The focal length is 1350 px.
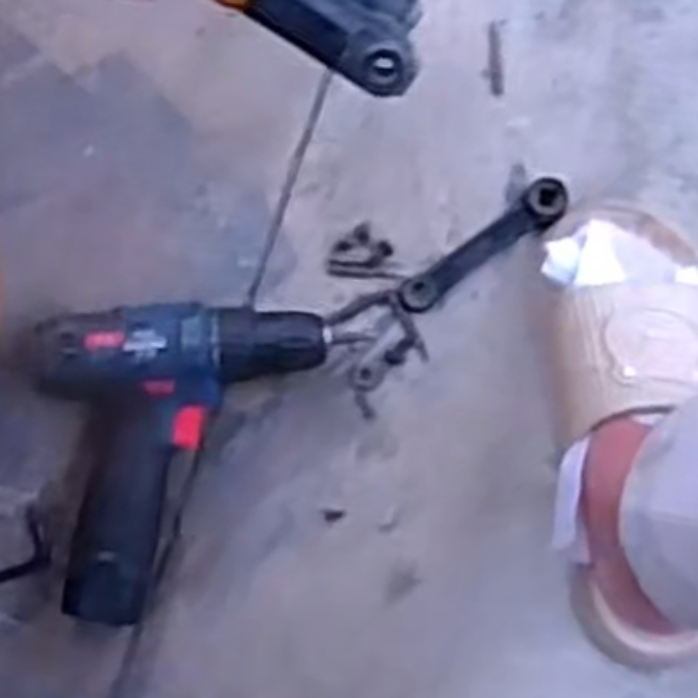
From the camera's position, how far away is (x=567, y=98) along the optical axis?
0.920 metres

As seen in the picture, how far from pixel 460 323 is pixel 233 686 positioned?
27.8cm

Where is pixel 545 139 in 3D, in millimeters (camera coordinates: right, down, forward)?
(133, -142, 914)

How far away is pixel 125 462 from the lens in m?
0.840

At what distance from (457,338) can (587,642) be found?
0.698 ft

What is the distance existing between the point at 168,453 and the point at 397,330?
0.171 m

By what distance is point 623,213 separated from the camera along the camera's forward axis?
88.8 cm

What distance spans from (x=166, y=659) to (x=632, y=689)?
0.973 feet

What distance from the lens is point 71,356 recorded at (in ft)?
2.753

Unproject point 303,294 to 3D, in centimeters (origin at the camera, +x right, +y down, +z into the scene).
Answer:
(-3.0, -3.6, 89.6)

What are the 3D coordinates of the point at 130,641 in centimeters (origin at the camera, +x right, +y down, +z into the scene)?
(-14.1, 18.8, 87.0)

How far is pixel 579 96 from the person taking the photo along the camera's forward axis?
919mm

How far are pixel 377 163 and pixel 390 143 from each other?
0.016 metres

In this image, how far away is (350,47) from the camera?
66.9 cm

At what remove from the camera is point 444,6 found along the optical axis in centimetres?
92.6

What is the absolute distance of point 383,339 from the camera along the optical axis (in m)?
0.893

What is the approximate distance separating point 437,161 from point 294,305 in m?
0.138

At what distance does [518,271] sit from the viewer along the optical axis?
0.896m
